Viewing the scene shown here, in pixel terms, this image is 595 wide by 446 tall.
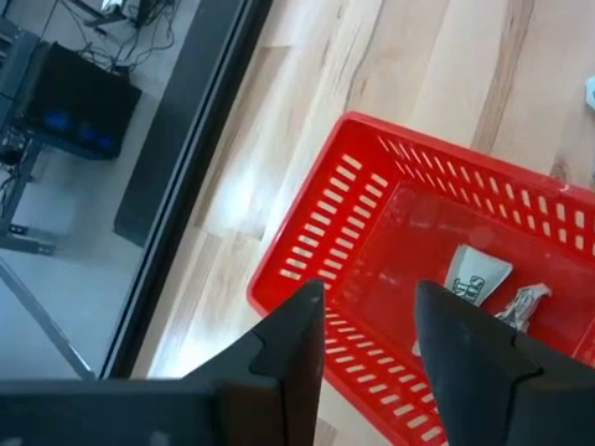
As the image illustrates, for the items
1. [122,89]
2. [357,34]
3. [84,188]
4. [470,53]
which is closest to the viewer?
[470,53]

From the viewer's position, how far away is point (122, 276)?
1992 mm

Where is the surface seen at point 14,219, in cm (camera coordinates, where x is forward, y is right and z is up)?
(302.2, -200.1, 2.2)

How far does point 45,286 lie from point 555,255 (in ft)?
9.337

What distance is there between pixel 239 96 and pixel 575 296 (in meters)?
0.303

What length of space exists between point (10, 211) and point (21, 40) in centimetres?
105.9

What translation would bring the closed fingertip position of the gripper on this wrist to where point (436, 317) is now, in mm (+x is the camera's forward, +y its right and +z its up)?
(-23, 10, -1)

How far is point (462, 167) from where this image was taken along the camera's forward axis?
16.5cm

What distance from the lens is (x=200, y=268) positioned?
337 mm

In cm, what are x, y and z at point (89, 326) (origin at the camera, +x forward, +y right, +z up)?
(206.1, -101.7, -51.0)

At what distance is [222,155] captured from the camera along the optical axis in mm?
358

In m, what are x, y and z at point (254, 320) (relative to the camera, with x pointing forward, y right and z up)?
(0.283, -0.029, -0.068)

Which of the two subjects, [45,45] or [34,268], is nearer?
[45,45]

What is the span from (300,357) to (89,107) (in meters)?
2.480

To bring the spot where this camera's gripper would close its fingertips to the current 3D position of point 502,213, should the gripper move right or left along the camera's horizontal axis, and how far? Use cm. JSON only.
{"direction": "right", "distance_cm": 7.6}

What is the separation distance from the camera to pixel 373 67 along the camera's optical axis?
0.275 meters

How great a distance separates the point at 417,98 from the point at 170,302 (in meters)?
0.255

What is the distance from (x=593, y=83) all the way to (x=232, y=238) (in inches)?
9.88

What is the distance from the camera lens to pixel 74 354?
2.065m

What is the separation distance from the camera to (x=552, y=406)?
47 mm

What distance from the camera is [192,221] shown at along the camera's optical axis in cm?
36.0

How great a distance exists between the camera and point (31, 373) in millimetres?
2315

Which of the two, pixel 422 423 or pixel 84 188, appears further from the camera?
pixel 84 188

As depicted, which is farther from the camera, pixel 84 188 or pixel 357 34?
pixel 84 188

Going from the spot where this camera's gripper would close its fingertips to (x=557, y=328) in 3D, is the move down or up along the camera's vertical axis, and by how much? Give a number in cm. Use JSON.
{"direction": "down", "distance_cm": 2.6}

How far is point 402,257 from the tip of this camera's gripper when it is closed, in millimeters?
120

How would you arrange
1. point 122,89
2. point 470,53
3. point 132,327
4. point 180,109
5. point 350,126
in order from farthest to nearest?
point 122,89 → point 180,109 → point 132,327 → point 470,53 → point 350,126
